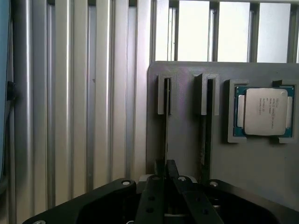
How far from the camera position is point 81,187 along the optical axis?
18.7 centimetres

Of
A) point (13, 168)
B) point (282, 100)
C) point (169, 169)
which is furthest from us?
point (13, 168)

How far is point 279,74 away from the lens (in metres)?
0.17

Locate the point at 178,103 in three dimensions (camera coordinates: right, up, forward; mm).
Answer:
(28, 10, 177)

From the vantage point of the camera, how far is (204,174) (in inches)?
6.64

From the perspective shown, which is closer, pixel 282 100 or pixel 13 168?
pixel 282 100

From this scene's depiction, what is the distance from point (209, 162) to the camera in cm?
15.8

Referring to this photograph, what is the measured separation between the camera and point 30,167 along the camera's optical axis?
7.34 inches

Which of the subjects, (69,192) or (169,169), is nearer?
(169,169)

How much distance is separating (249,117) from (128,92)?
114 mm

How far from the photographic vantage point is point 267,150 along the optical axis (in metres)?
0.18

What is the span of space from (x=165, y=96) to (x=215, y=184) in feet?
0.26

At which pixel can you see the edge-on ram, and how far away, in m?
(167,133), 0.169 m

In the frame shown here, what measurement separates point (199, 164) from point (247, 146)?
50mm

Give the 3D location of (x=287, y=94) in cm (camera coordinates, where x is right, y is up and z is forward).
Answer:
(12.3, 1.8, 16.2)

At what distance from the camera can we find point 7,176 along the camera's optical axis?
0.609 ft

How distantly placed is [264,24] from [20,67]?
0.806ft

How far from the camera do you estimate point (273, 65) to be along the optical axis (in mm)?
175
